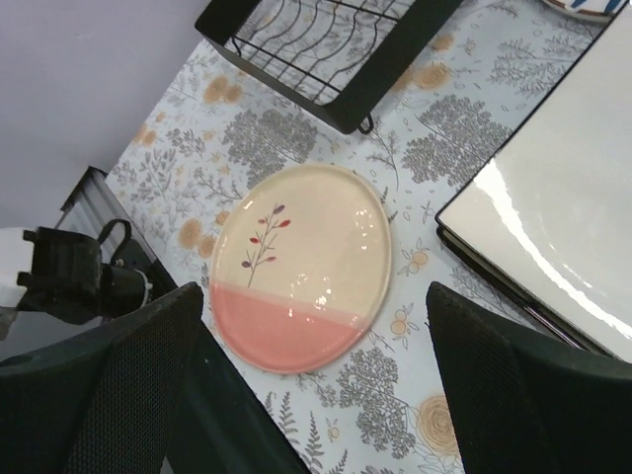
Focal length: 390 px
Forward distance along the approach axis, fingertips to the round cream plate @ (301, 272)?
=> About 14.0 cm.
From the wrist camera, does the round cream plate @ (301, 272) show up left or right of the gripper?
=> Left, I think.
